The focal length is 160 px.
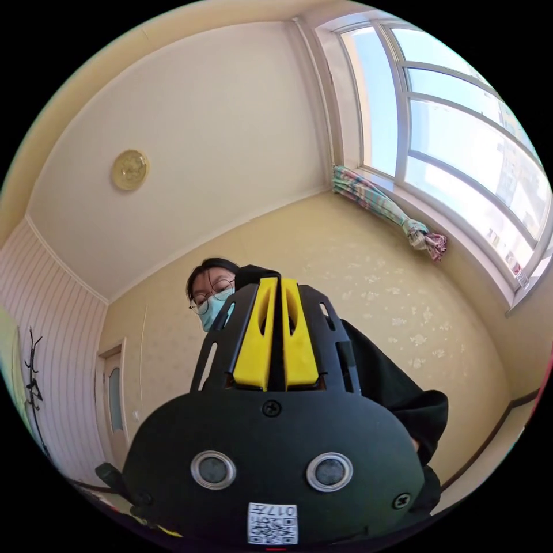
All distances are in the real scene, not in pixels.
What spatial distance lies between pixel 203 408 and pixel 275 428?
0.03 metres

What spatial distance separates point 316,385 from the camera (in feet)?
0.20

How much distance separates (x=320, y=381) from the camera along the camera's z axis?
0.201ft

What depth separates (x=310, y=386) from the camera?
60 millimetres

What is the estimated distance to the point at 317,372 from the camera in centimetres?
6.3

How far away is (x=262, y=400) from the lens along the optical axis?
4.9 centimetres

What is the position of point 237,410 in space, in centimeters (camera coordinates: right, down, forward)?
(-1.4, 4.4, 4.5)

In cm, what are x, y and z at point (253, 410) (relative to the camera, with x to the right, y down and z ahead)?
(-0.9, 4.4, 4.6)

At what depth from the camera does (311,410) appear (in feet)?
0.15

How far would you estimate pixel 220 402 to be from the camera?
0.05 m

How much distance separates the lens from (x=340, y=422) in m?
0.04

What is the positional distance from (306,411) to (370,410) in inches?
0.97

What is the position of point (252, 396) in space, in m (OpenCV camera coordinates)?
(-0.010, 0.041, 0.050)

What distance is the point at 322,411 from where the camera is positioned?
45mm
